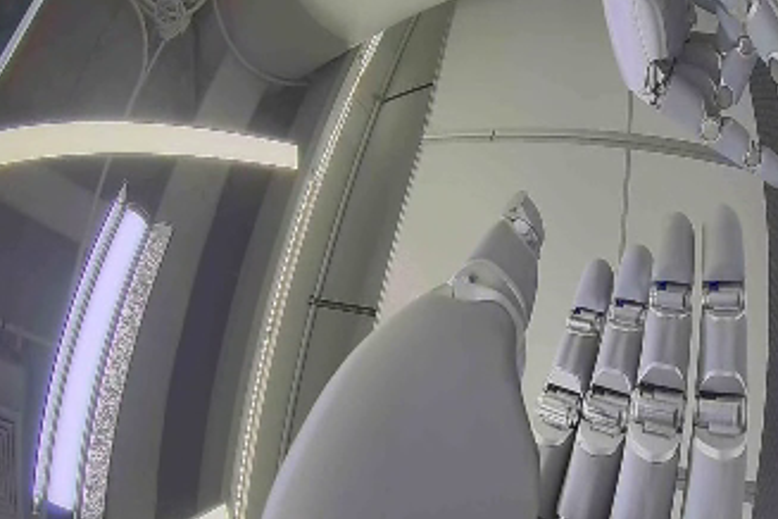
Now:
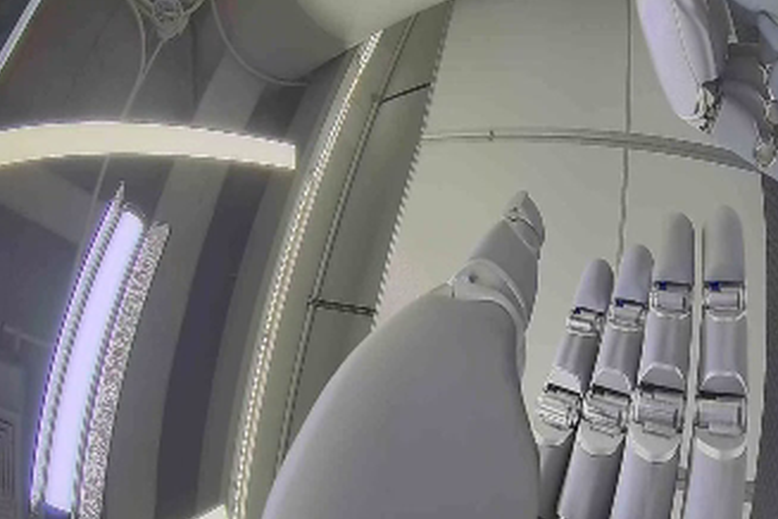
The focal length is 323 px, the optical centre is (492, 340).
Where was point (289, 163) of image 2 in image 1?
[291, 163]
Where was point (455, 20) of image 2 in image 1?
[457, 20]
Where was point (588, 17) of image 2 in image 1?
[590, 18]
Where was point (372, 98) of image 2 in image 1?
[374, 98]
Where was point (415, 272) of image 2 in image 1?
[416, 272]
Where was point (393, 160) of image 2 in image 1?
[395, 160]
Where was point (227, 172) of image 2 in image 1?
[229, 172]
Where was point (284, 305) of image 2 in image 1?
[286, 304]
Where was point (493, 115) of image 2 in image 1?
[495, 115]
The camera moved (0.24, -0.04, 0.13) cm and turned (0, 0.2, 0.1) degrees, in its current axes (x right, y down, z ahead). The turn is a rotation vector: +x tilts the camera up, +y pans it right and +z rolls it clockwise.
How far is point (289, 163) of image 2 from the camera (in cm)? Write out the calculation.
In image 1: (291, 163)
Lens distortion: too large to triangulate
Depth by eye ≈ 118.6 cm
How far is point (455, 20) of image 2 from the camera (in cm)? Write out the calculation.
In image 1: (457, 20)
Lens distortion: too large to triangulate
Depth by eye ≈ 126.1 cm
